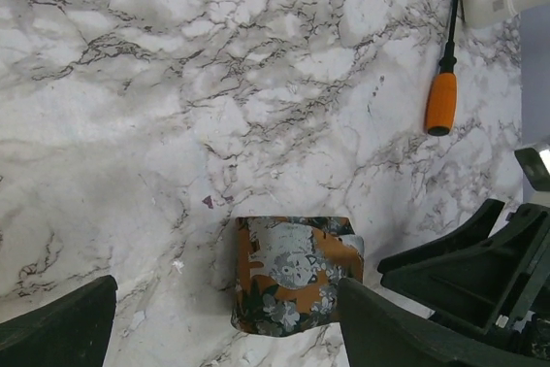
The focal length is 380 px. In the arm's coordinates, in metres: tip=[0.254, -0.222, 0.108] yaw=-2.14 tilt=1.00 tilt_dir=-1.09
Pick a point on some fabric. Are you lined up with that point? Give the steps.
Fabric: pixel (294, 259)
Spot straight below the gripper: (131, 262)
Gap right in the image ≈ 0.075 m
Gap up in the image ≈ 0.002 m
Image right, in the arm's axes = (cos(yaw), sin(yaw)) = (cos(-2.14), sin(-2.14)) = (-0.539, -0.842)
Image up, in the arm's axes = (-sin(yaw), cos(yaw)) = (0.842, -0.539)
Move = gap right * image right + gap up * image up = 0.075 * (-0.539, -0.842) + 0.002 * (0.842, -0.539) = (-0.039, -0.064) m
Goal = tip + move = (0.254, -0.222) + (-0.039, -0.064) = (0.215, -0.286) m
Distance to move = sqrt((-0.039)^2 + (-0.064)^2) = 0.075 m
Lined up (within 0.02 m)? 0.075 >= 0.02, so no
